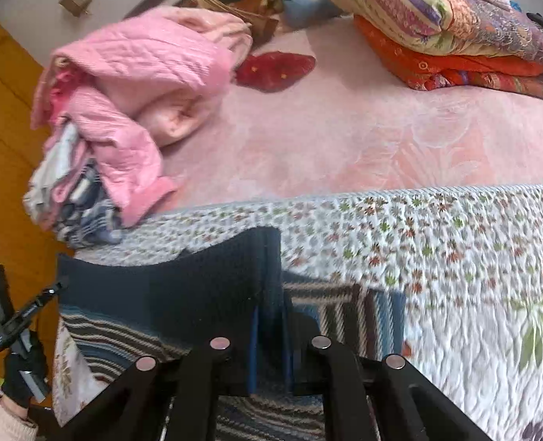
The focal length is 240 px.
How do the spot at column 465, row 166 and the spot at column 311, row 93 compare, which is closer to the camera? -> spot at column 465, row 166
How do the spot at column 155, row 120 and the spot at column 167, row 52 compare, which is closer to the camera? -> spot at column 167, row 52
How do the spot at column 440, row 141 and the spot at column 175, row 210 compare, which is closer to the camera? -> spot at column 440, row 141
Could you tell me how far apart the spot at column 264, row 128 and the spot at column 175, row 210 really are in cm? No need to be exact. Leave out the unit. -> 25
